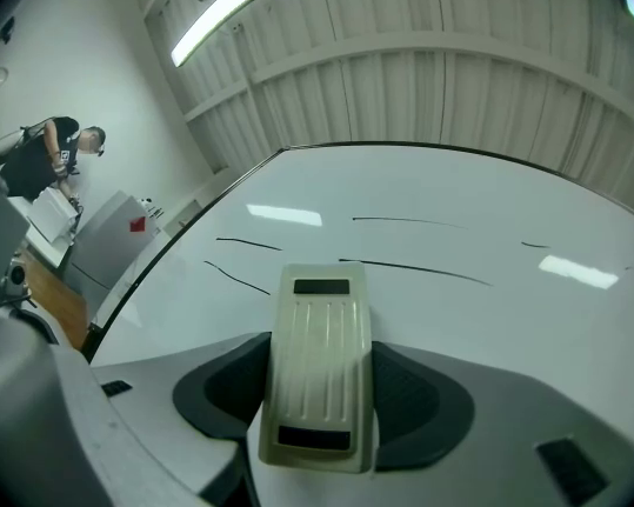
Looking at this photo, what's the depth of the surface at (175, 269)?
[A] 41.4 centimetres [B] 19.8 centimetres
B

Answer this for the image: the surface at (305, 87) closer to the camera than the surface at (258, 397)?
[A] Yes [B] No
B

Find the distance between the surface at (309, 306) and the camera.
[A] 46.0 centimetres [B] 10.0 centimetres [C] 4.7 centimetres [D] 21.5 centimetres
B

